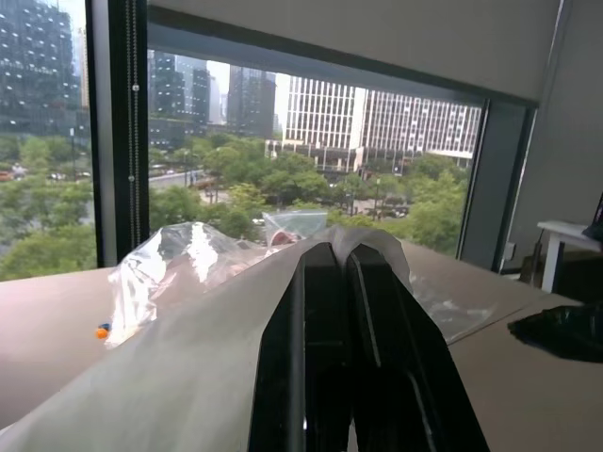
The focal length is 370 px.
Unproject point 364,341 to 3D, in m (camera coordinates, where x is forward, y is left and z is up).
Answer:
(0.064, -0.011, -0.019)

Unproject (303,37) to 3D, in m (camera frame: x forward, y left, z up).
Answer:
(0.861, -0.008, 0.447)

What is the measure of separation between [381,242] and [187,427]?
0.067 metres

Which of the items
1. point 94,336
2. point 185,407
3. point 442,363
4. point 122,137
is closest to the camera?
point 442,363

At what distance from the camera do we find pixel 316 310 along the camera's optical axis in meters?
0.068

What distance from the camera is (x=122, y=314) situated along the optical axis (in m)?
0.345

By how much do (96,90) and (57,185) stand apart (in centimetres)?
22.1

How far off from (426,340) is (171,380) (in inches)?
2.61

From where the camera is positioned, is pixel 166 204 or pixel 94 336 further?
pixel 166 204

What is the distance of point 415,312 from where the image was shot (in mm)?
68

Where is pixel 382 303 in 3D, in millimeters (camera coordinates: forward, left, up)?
(69, -15, -14)

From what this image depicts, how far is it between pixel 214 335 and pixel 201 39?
87.1 cm

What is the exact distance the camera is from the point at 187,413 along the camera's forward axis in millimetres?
90

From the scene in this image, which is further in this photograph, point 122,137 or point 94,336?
point 122,137

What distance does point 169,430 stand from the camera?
89mm

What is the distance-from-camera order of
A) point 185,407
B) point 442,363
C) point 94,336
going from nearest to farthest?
point 442,363
point 185,407
point 94,336

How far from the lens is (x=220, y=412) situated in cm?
8.6

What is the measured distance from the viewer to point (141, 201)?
28.97 inches

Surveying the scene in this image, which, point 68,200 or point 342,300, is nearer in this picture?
point 342,300

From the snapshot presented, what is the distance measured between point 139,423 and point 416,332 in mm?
73

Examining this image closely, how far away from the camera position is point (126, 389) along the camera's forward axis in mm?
98

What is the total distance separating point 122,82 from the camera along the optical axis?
0.653 m
